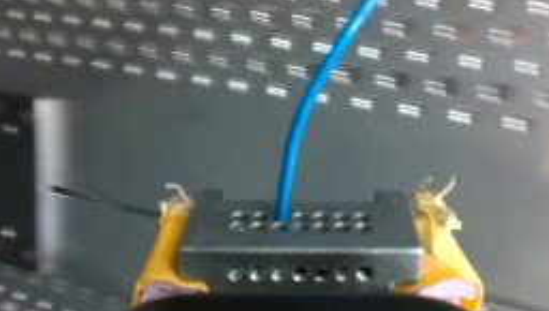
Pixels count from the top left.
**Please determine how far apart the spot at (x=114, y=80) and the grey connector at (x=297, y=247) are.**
around 9.3 inches

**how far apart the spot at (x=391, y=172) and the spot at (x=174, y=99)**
around 4.4 inches

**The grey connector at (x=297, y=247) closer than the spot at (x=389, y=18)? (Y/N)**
Y

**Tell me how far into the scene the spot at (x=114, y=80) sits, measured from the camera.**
around 12.8 inches

